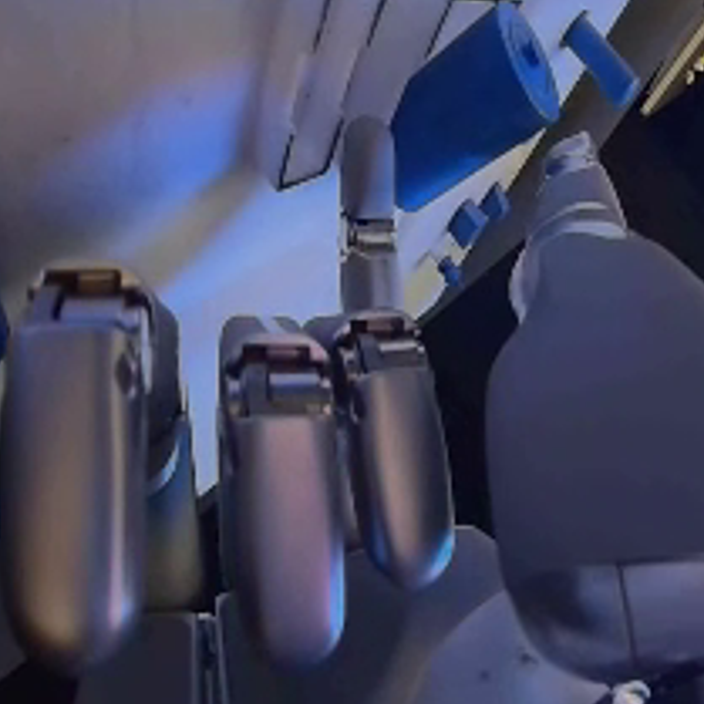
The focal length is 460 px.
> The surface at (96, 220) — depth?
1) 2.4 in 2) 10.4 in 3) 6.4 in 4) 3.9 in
4
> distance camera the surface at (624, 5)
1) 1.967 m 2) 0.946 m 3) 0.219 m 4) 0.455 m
3
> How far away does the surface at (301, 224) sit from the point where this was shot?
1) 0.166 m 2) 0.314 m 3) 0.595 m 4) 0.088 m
1
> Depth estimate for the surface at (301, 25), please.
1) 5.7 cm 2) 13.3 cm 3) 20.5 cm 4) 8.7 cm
4
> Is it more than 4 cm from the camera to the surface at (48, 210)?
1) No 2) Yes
2
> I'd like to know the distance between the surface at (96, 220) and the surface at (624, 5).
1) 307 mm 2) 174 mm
1
